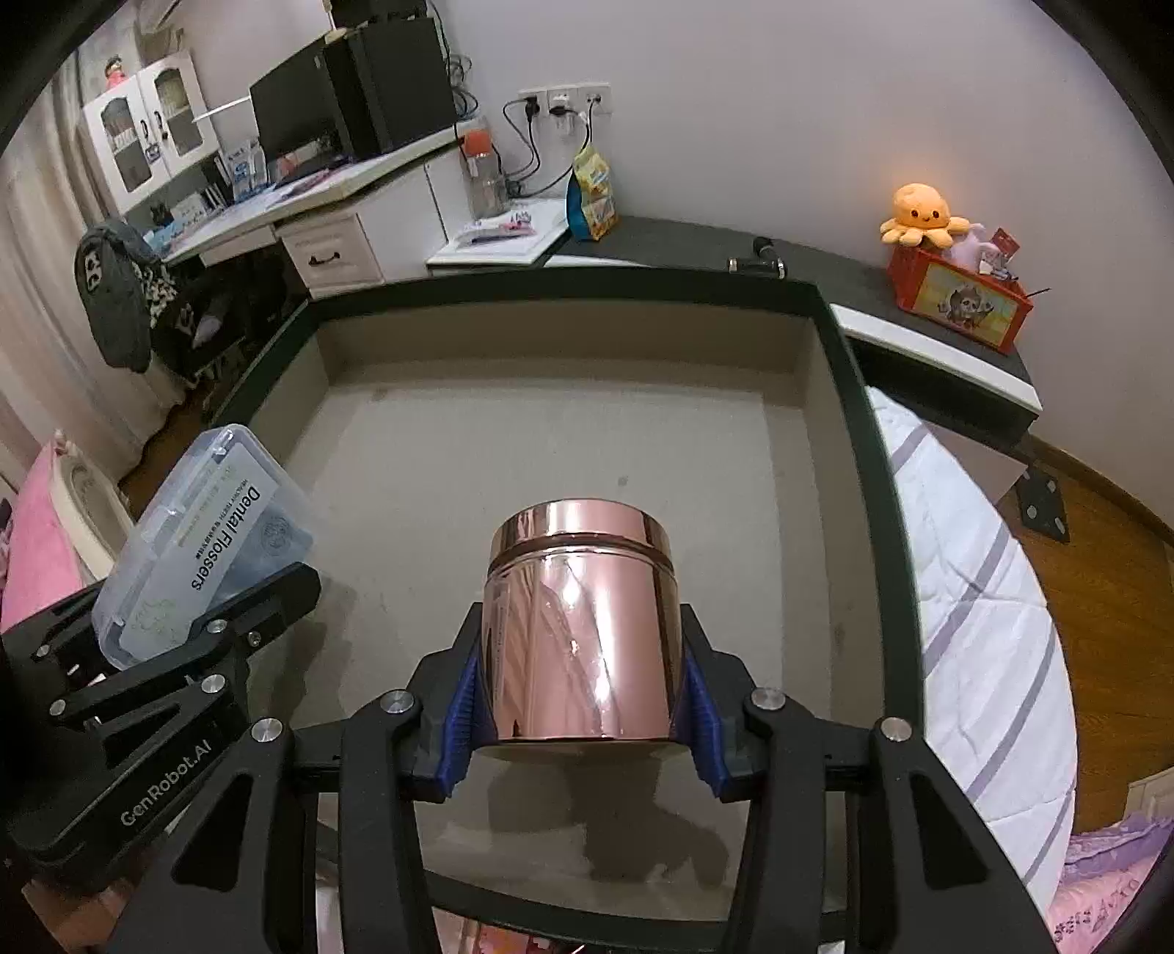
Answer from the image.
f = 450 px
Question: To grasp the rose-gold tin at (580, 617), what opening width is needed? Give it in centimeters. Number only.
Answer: 4.3

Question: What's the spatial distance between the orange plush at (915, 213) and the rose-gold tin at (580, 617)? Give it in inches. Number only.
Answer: 41.2

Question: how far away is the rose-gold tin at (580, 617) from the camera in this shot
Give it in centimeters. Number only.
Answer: 8.7

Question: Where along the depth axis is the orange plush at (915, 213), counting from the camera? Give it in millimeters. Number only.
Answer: 584

